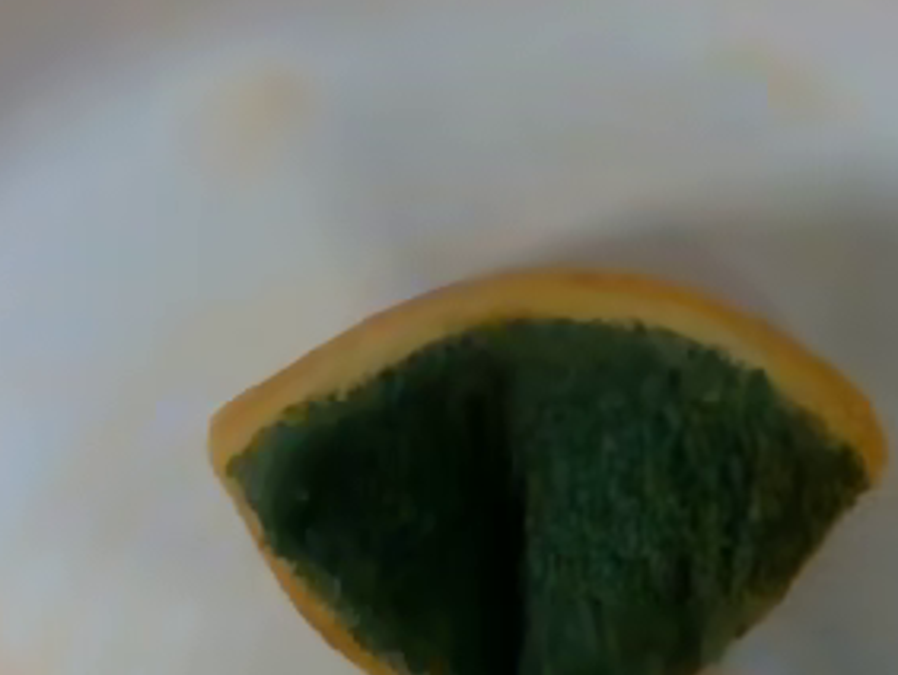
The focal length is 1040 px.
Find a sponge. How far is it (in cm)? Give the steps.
Position in the image: (546, 476)
Edge pixels: (422, 296), (703, 663)
Size in the image = √((703 - 422)² + (663 - 296)²) = 462 px
Actual size ≈ 4.2 cm
Depth = focal length · actual size / size in the image = 1040 · 4.2 / 462 = 9.5 cm
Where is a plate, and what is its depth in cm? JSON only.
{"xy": [355, 49], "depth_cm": 10.0}
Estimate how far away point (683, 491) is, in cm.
8.6
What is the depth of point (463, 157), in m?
0.10
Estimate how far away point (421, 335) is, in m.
0.10
